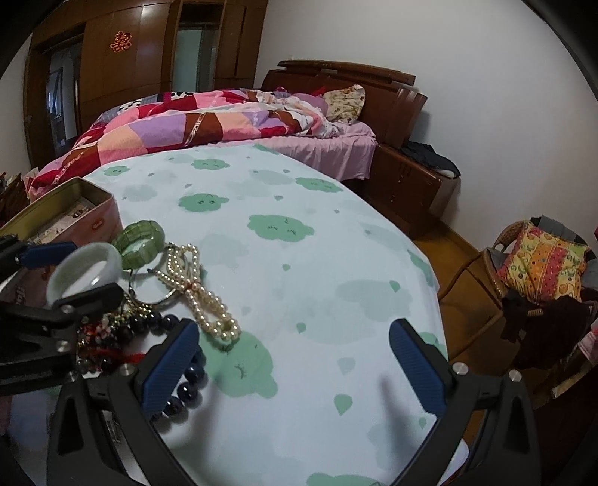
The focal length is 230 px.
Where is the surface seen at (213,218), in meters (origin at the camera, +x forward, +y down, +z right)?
(0.245, -0.042, -0.087)

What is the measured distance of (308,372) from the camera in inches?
5.24

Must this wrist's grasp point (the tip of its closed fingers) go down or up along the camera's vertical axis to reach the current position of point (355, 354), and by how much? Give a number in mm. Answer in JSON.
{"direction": "down", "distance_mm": 32}

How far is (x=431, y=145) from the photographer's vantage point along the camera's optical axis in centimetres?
132.8

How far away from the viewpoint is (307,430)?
4.02 inches

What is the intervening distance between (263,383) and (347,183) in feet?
4.95

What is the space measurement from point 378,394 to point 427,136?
1827mm

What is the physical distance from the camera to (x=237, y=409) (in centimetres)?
10.9

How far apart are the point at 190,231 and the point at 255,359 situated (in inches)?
5.98

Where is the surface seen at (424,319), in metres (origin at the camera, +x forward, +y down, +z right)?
(0.167, 0.055, 0.113)

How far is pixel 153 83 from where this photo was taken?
6.465ft

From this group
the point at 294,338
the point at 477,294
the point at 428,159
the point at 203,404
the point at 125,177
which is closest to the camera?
the point at 203,404

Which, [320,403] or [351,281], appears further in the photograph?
[351,281]

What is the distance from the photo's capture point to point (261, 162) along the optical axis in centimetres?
36.2

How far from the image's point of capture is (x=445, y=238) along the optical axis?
1477mm

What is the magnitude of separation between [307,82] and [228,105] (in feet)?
4.09

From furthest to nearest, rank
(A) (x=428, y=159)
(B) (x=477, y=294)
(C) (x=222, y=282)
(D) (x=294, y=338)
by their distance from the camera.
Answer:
(A) (x=428, y=159) → (B) (x=477, y=294) → (C) (x=222, y=282) → (D) (x=294, y=338)

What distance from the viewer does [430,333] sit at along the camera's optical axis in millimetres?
157

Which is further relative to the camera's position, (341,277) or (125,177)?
(125,177)

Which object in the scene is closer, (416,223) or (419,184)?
(419,184)

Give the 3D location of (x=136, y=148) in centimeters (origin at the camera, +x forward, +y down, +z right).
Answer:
(67.6, -42.1, -61.0)

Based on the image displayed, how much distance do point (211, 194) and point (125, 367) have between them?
0.25 meters

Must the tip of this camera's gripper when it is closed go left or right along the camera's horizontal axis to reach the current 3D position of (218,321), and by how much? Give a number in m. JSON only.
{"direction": "left", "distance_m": 0.052}

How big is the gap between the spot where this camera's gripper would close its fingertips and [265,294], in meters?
0.06

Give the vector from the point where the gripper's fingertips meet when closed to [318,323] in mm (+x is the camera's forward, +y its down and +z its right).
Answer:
(33, 14, 19)

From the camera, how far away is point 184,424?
95 millimetres

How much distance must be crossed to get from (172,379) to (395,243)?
0.25m
